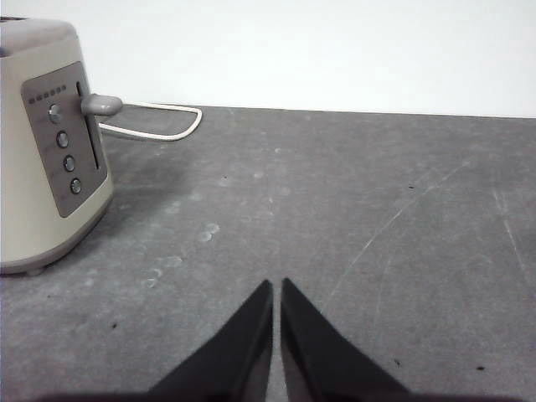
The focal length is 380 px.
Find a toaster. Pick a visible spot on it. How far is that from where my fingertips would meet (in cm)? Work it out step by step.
Where the fingertips would meet: at (277, 290), depth ≈ 12.3 cm
Toaster: at (56, 179), depth ≈ 29.9 cm
Forward = object depth - fingertip depth = 29.9 - 12.3 = 17.6 cm
Right of the fingertips ≈ -17.3 cm
Down from the fingertips ≈ -4.6 cm
Total distance = sqrt(forward^2 + right^2 + down^2) = sqrt(17.6^2 + (-17.3)^2 + (-4.6)^2) = 25.1 cm
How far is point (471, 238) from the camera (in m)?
0.373
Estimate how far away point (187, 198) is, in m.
0.431
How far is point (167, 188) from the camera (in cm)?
45.2
